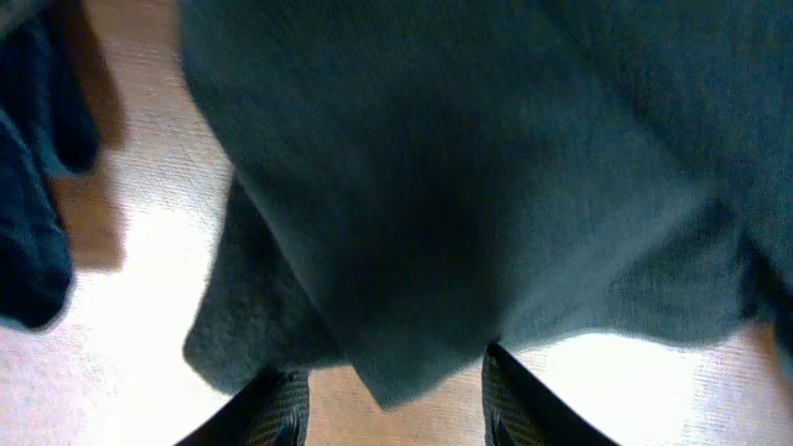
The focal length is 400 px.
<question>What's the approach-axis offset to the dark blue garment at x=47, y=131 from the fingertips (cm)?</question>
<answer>Counting only the direction the gripper points, the dark blue garment at x=47, y=131 is ahead of the jaw tips by 2.9 cm.</answer>
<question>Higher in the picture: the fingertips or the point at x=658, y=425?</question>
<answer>In the picture, the fingertips appear higher than the point at x=658, y=425.</answer>
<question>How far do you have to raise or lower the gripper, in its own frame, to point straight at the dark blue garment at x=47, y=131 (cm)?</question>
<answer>The up/down move of the end effector in its own frame that lines it up with the dark blue garment at x=47, y=131 is 4.9 cm up.</answer>
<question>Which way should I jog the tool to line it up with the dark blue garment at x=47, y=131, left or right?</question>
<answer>In this image, the dark blue garment at x=47, y=131 sits on the gripper's left.</answer>
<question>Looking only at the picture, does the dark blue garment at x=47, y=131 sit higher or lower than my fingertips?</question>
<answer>The dark blue garment at x=47, y=131 is higher in the picture.</answer>
